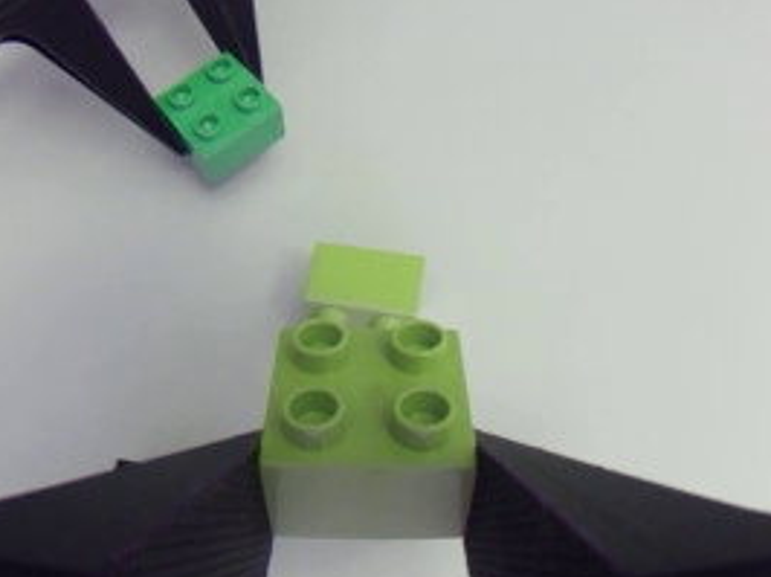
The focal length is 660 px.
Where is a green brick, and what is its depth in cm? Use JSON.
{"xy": [218, 105], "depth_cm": 20.6}
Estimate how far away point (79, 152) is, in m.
0.248
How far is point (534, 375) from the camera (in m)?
0.199
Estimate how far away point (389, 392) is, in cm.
10.6
